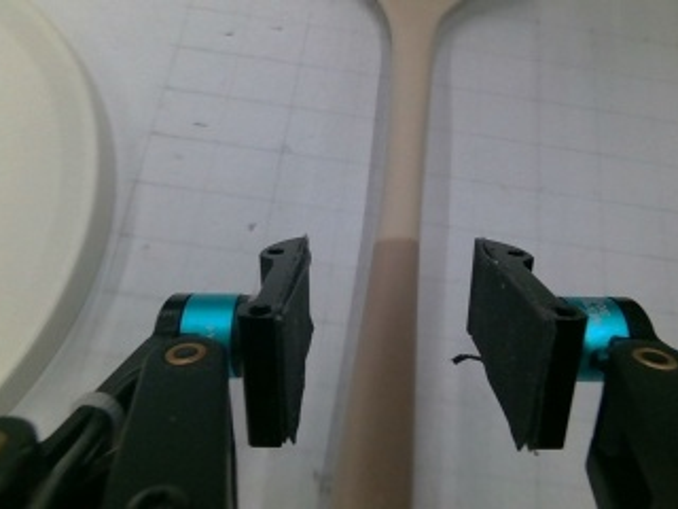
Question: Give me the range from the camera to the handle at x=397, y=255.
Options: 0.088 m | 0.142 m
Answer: 0.142 m

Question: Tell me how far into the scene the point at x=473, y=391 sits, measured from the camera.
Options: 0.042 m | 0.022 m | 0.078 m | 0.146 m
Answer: 0.146 m

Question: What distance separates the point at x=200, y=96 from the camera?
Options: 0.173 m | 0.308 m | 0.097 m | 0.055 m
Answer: 0.173 m

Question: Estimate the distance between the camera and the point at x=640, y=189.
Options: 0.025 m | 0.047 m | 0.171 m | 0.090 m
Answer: 0.171 m

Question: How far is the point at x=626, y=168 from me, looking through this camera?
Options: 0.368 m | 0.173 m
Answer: 0.173 m

